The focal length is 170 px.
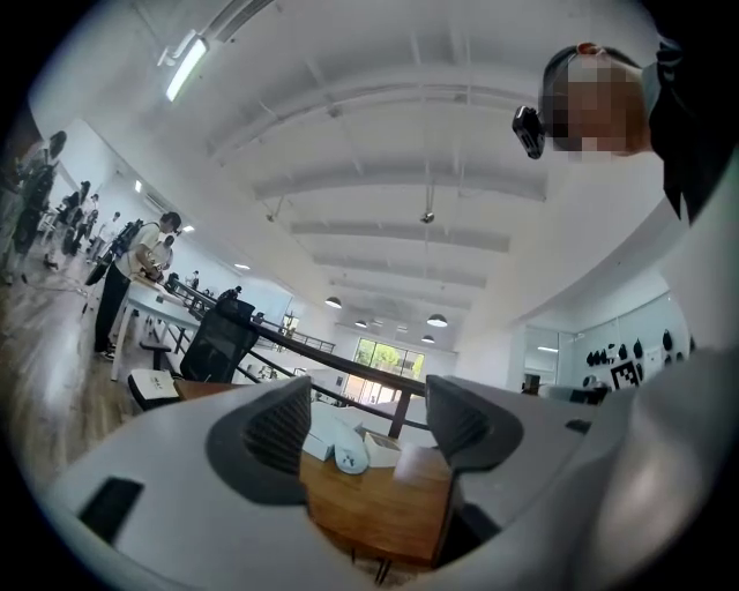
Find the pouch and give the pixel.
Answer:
[350, 456]

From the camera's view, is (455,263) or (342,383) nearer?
(455,263)

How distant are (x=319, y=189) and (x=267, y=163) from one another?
121.5 centimetres

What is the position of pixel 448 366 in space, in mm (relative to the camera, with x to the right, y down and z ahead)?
(2895, 2716, 5793)

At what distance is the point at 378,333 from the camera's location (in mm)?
6949

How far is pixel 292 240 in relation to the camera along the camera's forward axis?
16.455 ft

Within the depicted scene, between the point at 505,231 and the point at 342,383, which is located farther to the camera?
the point at 342,383

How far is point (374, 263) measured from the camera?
5335 mm

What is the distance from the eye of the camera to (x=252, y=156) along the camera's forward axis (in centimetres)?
237.9

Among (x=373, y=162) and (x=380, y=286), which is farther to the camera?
(x=380, y=286)

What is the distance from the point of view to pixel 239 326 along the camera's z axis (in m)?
1.095

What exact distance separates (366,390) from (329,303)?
4.790 m

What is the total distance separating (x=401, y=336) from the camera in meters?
6.730

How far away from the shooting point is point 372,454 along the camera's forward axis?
441 mm

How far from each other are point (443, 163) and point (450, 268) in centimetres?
288.4

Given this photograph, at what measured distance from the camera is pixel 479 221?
9.085ft

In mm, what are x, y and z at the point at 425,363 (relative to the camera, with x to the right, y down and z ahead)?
(2093, 2651, 6119)

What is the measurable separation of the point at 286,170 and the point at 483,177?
3.388m
